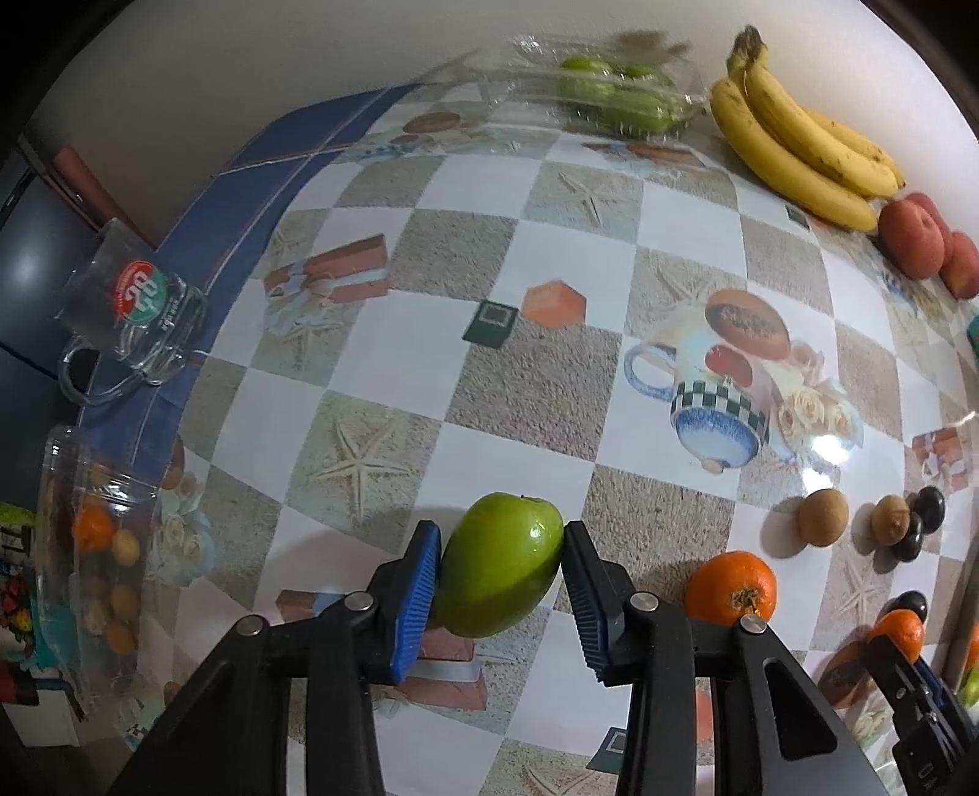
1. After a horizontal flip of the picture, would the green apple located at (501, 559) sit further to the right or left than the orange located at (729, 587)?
right
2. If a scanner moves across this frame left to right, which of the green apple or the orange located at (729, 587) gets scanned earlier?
the green apple
